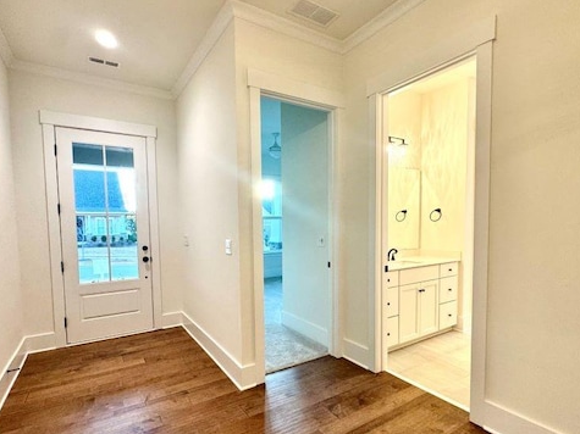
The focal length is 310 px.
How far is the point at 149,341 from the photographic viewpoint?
3420mm

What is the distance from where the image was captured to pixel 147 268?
12.4 feet

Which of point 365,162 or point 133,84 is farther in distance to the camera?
point 133,84

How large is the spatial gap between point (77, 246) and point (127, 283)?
2.16 feet

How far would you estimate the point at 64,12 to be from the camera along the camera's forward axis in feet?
8.27

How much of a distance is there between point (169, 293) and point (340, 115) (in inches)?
116

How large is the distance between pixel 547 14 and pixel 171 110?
3689mm

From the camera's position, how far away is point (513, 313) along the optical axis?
1.76m

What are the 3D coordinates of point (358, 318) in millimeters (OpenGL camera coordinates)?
(633, -954, -2773)

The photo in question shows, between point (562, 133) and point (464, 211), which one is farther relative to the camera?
point (464, 211)

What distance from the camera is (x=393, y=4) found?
2427 millimetres

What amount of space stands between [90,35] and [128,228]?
192cm

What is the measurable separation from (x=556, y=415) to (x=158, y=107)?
179 inches

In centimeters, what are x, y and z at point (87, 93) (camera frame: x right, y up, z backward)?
(-222, 133, -356)

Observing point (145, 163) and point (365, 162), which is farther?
point (145, 163)

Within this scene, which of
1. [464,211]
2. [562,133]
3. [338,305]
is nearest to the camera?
[562,133]

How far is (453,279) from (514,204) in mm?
2011

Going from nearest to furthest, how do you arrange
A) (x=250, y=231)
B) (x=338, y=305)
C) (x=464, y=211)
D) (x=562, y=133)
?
(x=562, y=133), (x=250, y=231), (x=338, y=305), (x=464, y=211)

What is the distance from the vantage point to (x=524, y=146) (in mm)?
1740

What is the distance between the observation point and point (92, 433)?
6.23 ft

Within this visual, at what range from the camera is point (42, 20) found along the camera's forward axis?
8.52 ft

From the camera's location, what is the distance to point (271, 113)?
533cm

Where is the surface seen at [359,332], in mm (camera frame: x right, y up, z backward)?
(643, -1075, -2757)
